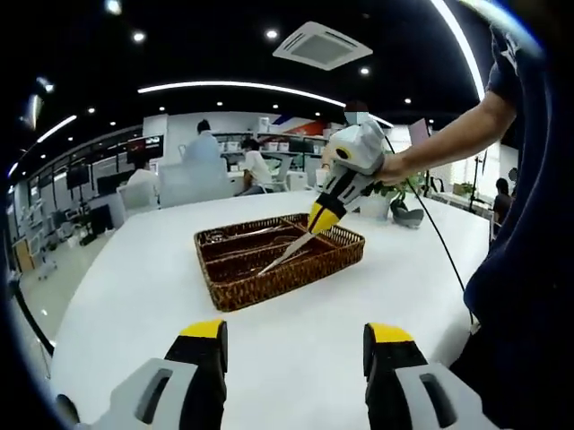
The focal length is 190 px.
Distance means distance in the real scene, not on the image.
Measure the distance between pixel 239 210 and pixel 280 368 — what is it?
2.407 feet

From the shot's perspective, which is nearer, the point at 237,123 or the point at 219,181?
the point at 219,181

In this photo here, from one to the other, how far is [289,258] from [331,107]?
5.64 metres

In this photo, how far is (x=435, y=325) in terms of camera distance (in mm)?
220

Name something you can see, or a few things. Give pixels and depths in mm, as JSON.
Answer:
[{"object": "basket", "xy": [235, 291], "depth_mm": 260}]

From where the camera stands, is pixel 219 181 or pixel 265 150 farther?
pixel 265 150

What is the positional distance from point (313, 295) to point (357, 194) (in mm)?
183

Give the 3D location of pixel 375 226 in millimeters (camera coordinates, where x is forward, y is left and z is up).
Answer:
(659, -287, 19)

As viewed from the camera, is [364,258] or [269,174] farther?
[269,174]

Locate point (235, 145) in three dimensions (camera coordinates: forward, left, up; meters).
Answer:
(4.284, 1.580, 2.181)

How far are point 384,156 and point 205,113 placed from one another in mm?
5378

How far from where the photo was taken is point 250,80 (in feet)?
9.18

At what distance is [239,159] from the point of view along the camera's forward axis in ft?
15.18

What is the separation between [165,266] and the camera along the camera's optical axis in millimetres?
364

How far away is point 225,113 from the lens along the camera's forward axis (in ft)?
13.52

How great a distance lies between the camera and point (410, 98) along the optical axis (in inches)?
109.95

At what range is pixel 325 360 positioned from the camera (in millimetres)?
193

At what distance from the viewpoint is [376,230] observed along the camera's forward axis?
615mm
